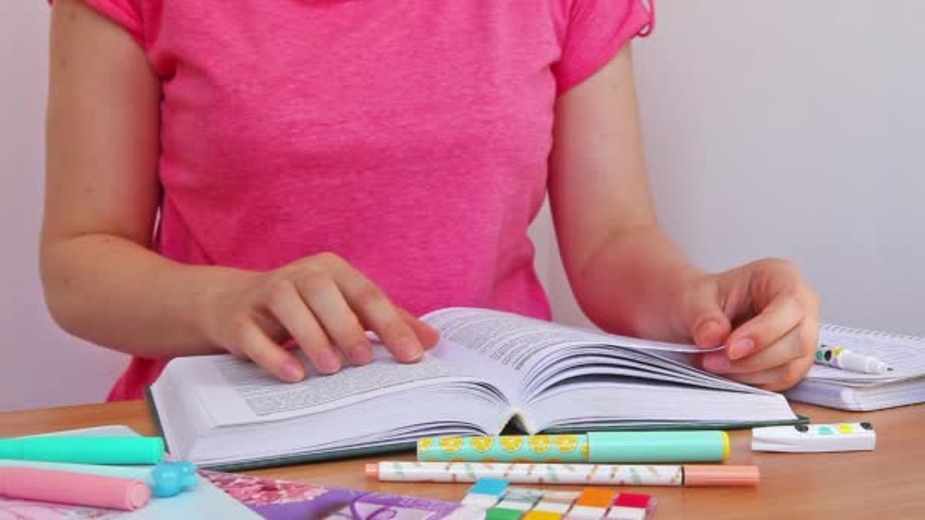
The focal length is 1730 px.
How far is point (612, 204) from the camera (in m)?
1.114
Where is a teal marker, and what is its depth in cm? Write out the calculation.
Location: (578, 449)
Opposite edges: (417, 449), (727, 446)
Size in pixels = √((727 − 417)² + (449 − 446)²) = 310 px
Real size ≈ 12.9 cm
Distance = focal length × real size ÷ size in pixels = 1730 × 12.9 ÷ 310 = 72.0 cm
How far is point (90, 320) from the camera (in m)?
0.961
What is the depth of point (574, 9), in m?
1.144
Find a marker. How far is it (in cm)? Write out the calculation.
Location: (568, 473)
Opposite edges: (367, 470), (756, 476)
Size in pixels = √((756 − 367)² + (476 − 470)²) = 389 px
Real size ≈ 15.8 cm
Distance = focal length × real size ÷ size in pixels = 1730 × 15.8 ÷ 389 = 70.3 cm
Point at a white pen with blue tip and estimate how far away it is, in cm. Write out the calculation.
Location: (849, 361)
Opposite edges: (816, 351), (892, 370)
Size in pixels = √((892 − 816)² + (370 − 351)²) = 78 px
Real size ≈ 3.9 cm
Distance = focal length × real size ÷ size in pixels = 1730 × 3.9 ÷ 78 = 86.5 cm
